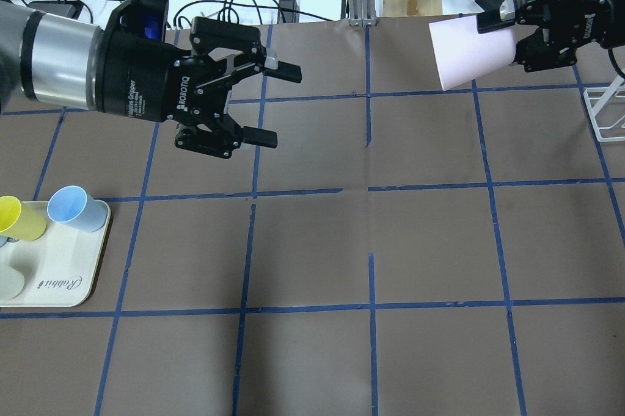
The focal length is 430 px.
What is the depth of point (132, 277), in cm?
83.3
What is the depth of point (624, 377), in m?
0.717
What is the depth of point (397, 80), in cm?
99.2
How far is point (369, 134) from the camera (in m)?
0.941
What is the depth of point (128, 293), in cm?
82.5
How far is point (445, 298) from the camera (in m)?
0.785
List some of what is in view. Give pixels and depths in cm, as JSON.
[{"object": "yellow plastic cup", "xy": [5, 215], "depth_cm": 85.9}, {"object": "cream plastic tray", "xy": [59, 267], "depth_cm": 84.2}, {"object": "wooden mug tree stand", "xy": [411, 2], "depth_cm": 114.1}, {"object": "grey plastic cup", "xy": [9, 282], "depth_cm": 80.7}]
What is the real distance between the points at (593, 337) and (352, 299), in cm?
42.7
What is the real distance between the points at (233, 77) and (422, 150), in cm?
58.0
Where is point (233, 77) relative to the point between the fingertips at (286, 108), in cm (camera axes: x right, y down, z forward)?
-3.8, -1.6, -5.9
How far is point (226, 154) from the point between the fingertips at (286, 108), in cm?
8.5
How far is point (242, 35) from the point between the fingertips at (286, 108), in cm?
8.8
